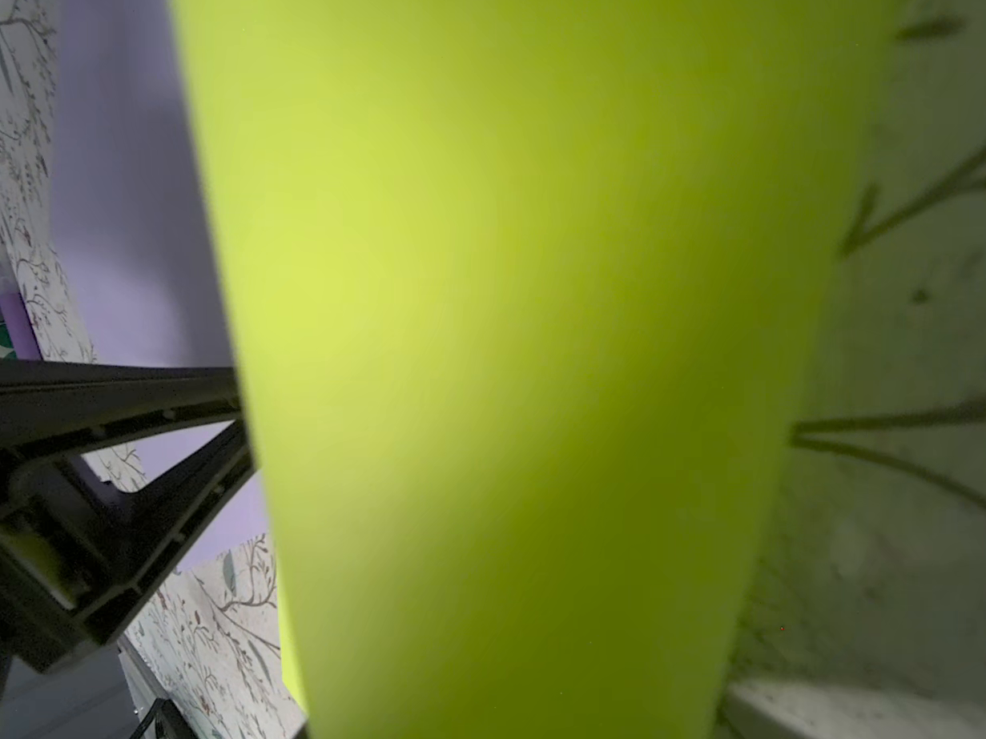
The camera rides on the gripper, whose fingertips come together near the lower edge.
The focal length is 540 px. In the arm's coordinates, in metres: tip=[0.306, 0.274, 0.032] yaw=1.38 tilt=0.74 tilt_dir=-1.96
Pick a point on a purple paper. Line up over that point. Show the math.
Purple paper: pixel (130, 219)
Spot straight below the gripper: (576, 650)
Offset right in the image ≈ -0.218 m
Offset up in the image ≈ 0.077 m
Image right, in the arm's axes = (cos(yaw), sin(yaw)) = (cos(1.38), sin(1.38)) = (0.190, 0.982)
Image up, in the arm's axes = (-sin(yaw), cos(yaw)) = (-0.982, 0.190)
Move = offset right × image right + offset up × image up = -0.218 × (0.190, 0.982) + 0.077 × (-0.982, 0.190) = (-0.117, -0.199) m
Target = tip + move = (0.306, 0.274) + (-0.117, -0.199) = (0.189, 0.075) m
Distance to move = √((-0.117)² + (-0.199)²) = 0.231 m
Already lined up (within 0.02 m)? 0.231 ≥ 0.02, so no
